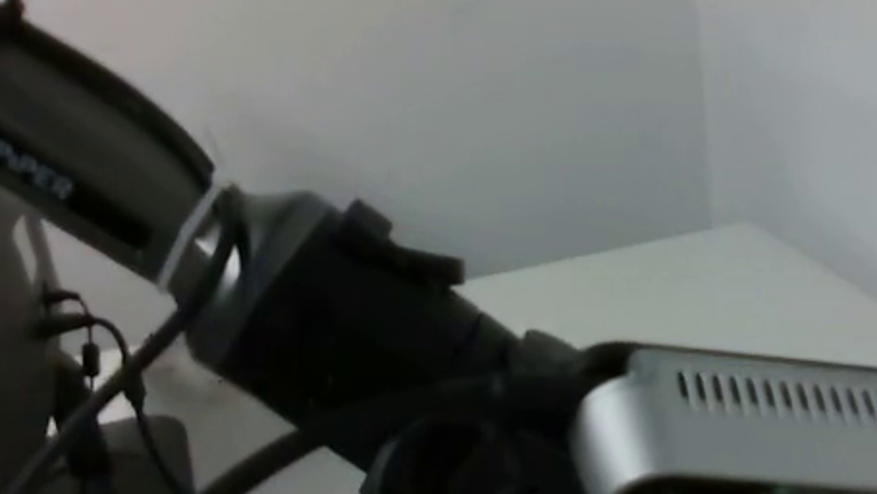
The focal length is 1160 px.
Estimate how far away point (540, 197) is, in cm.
122.6
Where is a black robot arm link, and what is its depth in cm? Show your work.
Pixel: (47, 139)
Edge pixels: (2, 186), (84, 55)
Size in the image = sqrt((84 - 2)^2 + (186 - 55)^2) = 155 px
True size: about 4.2 cm
Distance from the camera = focal length * true size / size in the image = 1160 * 4.2 / 155 = 31.4 cm
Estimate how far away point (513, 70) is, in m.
1.15
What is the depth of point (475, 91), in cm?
115.9
